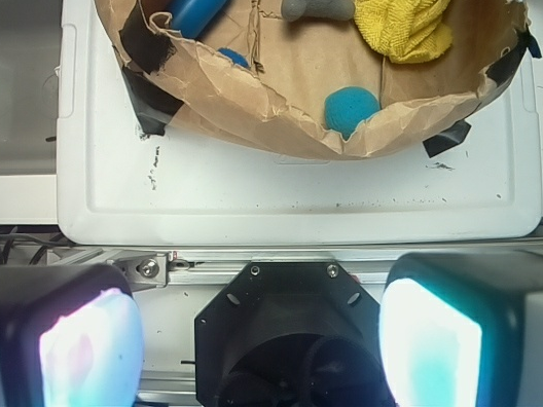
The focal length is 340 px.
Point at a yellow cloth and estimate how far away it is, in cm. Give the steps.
Location: (402, 1)
Endpoints: (355, 2), (443, 10)
Size in the image = sqrt((443 - 355)^2 + (10 - 2)^2) = 88 px
Actual size ≈ 6.7 cm
Depth = focal length * actual size / size in the image = 340 * 6.7 / 88 = 25.9 cm
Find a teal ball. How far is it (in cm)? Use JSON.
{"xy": [352, 104], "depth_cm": 24.1}
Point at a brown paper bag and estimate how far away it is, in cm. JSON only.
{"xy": [183, 83], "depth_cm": 17.0}
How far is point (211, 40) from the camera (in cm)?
28.1
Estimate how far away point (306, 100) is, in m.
0.28
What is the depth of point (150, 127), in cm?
27.7
